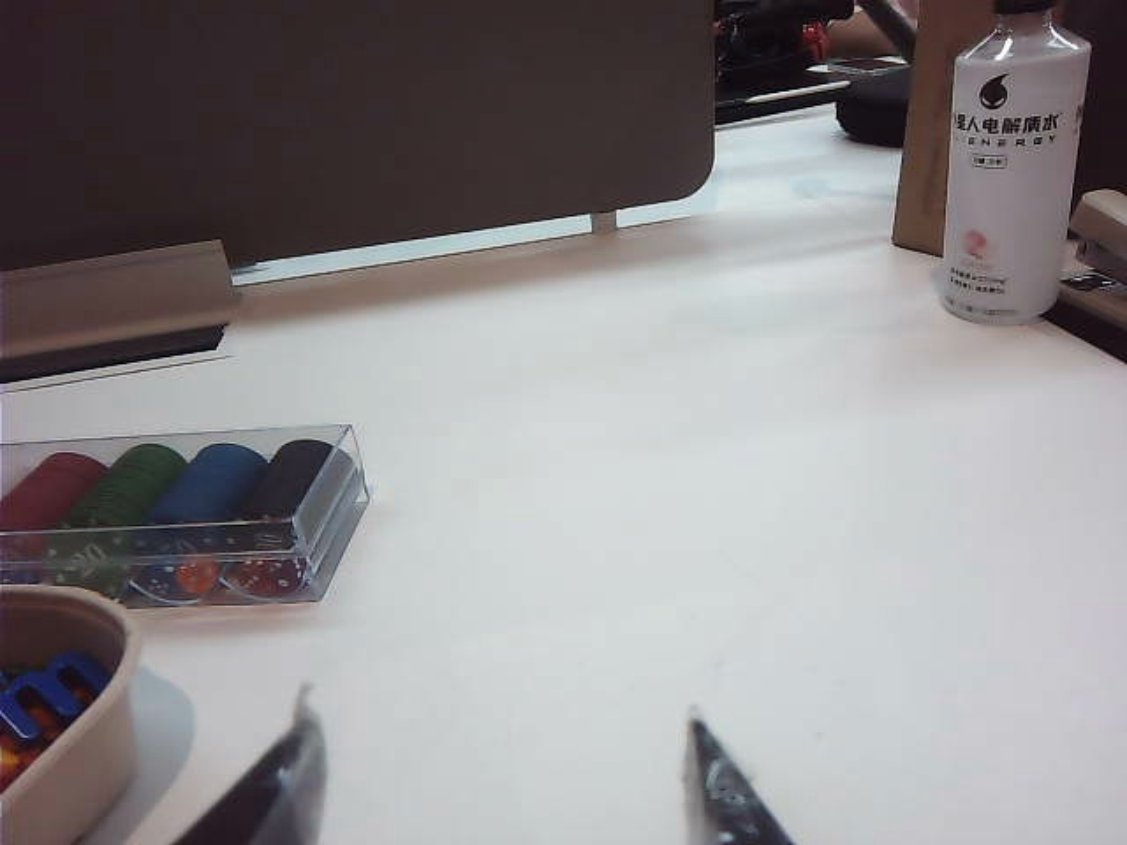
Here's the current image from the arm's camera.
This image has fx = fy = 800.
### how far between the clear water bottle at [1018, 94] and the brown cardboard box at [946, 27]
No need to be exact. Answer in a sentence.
That's roughly 14 cm.

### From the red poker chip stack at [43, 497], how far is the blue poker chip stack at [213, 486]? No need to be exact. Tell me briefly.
About 8 cm apart.

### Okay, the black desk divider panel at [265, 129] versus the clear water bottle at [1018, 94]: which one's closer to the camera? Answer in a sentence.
That's the clear water bottle.

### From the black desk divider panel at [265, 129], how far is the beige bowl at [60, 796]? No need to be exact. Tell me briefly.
Somewhere around 53 cm.

